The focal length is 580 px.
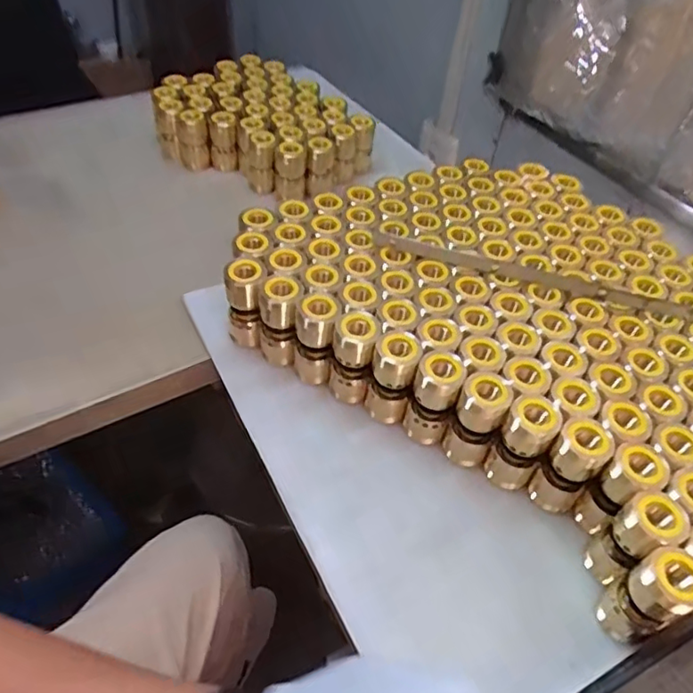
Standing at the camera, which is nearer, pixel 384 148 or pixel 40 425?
pixel 40 425

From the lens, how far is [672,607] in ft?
1.272

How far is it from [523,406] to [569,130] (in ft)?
1.853

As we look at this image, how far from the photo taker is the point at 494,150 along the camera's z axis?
1008 mm

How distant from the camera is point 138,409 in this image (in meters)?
0.597

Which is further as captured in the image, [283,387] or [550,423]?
[283,387]

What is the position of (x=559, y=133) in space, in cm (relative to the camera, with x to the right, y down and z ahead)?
(32.2, -32.2, 87.5)

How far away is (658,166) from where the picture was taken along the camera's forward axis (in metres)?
0.755

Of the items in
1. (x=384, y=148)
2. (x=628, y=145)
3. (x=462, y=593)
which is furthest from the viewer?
(x=384, y=148)

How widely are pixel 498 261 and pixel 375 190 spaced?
0.573ft

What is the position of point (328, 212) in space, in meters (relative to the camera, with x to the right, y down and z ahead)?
(-0.020, -0.146, 0.633)

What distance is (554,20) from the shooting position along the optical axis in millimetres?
809

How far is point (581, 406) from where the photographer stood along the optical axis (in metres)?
0.483

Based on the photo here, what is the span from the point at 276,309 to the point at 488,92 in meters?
0.651

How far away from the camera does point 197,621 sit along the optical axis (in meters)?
0.623

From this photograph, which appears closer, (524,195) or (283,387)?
(283,387)

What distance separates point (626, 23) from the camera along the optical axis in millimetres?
737

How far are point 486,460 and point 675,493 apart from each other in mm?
150

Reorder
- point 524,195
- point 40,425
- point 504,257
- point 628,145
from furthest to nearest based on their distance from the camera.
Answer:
point 628,145
point 524,195
point 504,257
point 40,425

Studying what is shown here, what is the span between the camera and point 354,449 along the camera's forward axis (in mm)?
525

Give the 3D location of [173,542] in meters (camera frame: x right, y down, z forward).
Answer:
(-0.196, 0.221, 0.657)

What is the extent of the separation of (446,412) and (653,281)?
0.268 m

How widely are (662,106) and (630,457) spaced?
516mm
